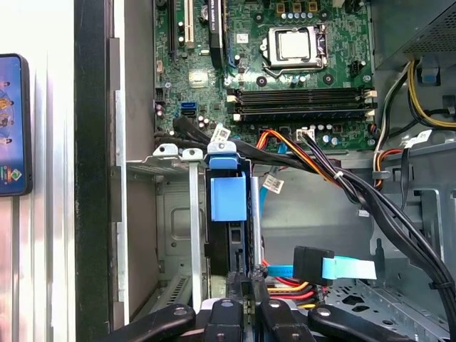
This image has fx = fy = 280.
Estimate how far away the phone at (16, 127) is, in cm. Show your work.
Physical span ≈ 16.4 cm
Endpoints: (16, 54), (16, 195)
Span in the image = 195 - 54 = 141 px
Distance from the camera = focal length * physical span / span in the image = 280 * 16.4 / 141 = 32.6 cm
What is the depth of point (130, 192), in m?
0.23
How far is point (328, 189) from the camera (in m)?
0.33
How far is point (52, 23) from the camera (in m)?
0.34
